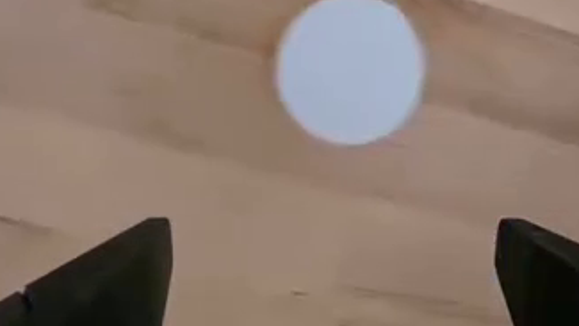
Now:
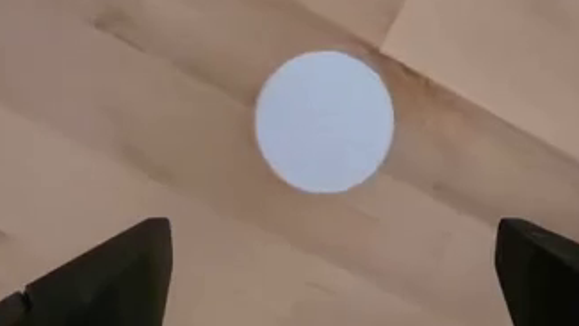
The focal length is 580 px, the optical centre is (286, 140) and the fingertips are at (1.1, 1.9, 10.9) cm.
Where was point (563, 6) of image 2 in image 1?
out of view
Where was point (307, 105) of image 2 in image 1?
[332, 60]
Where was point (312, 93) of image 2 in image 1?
[333, 43]
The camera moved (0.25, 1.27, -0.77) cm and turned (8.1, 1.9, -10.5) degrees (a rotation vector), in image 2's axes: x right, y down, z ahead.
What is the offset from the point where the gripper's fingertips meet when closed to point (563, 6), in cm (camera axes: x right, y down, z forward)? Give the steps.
Same point in image 1: out of view, so can't triangulate
Depth ≈ 25.1 cm
Right of the camera ≈ 12.1 cm
Down from the camera ≈ -5.9 cm
Offset = (right, down, depth) − fingertips = (12.1, -5.9, 25.1) − (1.1, 1.9, 10.9) = (11.0, -7.8, 14.2) cm
Would the fingertips close on that exact spot? no
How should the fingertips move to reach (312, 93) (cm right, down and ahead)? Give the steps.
Same point in image 1: (333, 43)
Lens distortion: small
Without the rotation = (333, 43) rotated by (-8.1, -1.9, 10.5) degrees = (322, 134)
Parallax in y = 134 − 93 = 41 px
Pixels from centre = 134 − 140 = -6 px
Depth = (focal length × move down − pixels from centre × move ahead) ÷ parallax = (580 × 1.27 − (-6) × (-0.77)) ÷ 41 = (736.6 − 4.62) ÷ 41 = 731.98 ÷ 41 = 17.9 cm
Right of the camera = (x − centre x) × depth ÷ focal length = (312 − 286) × 17.9 ÷ 580 = 0.8 cm
Down from the camera = (y − centre y) × depth ÷ focal length = (93 − 140) × 17.9 ÷ 580 = -1.5 cm
Offset = (right, down, depth) − fingertips = (0.8, -1.5, 17.9) − (1.1, 1.9, 10.9) = (-0.3, -3.4, 7.0) cm
Would the fingertips close on that exact spot? no
